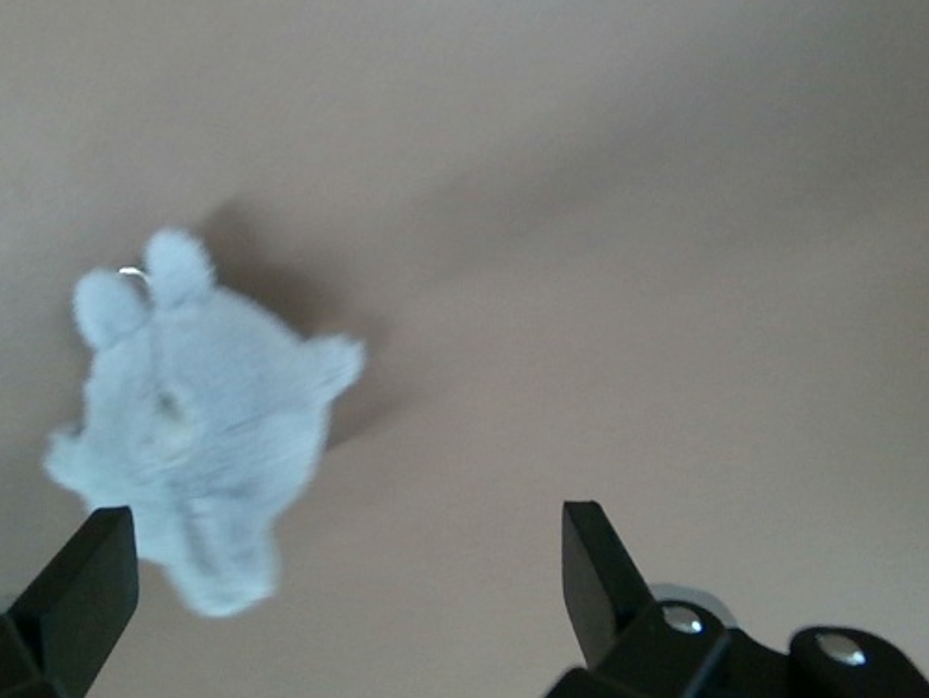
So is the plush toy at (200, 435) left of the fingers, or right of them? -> Left
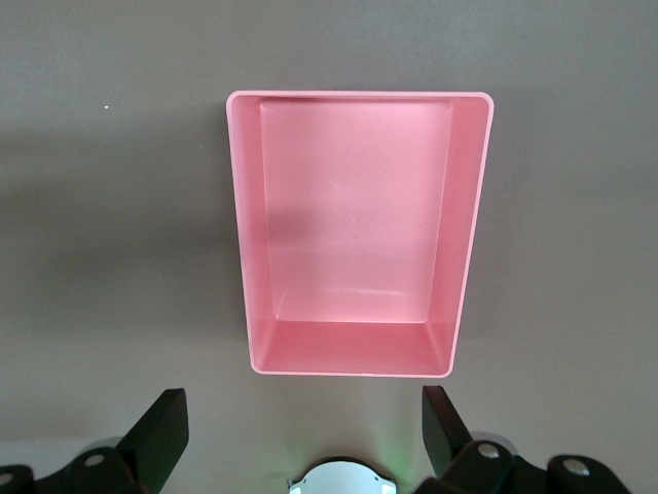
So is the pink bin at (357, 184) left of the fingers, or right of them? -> Right
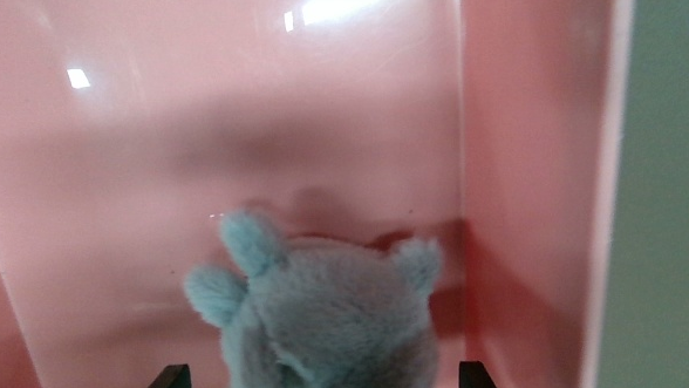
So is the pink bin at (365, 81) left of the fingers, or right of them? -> Right
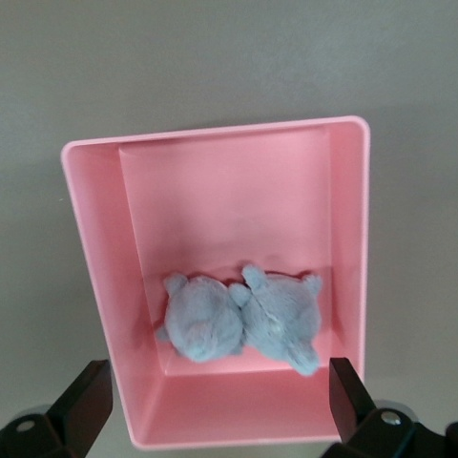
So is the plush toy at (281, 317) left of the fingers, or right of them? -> Right
